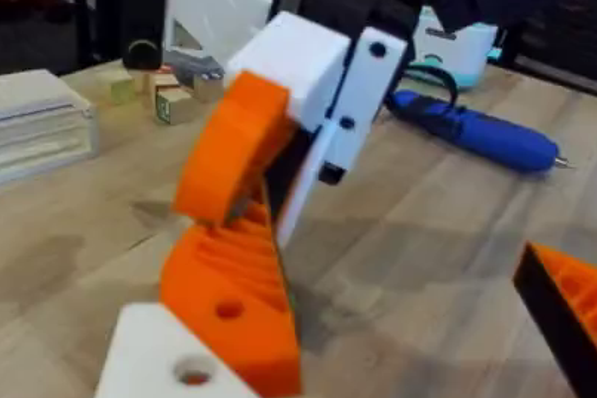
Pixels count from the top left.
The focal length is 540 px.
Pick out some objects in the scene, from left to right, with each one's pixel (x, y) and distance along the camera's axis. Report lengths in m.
1. small wooden block: [120, 83], 0.624 m
2. small wooden block: [141, 80], 0.689 m
3. small wooden block: [174, 105], 0.597 m
4. small wooden block: [209, 88], 0.657 m
5. blue electric screwdriver: [511, 145], 0.598 m

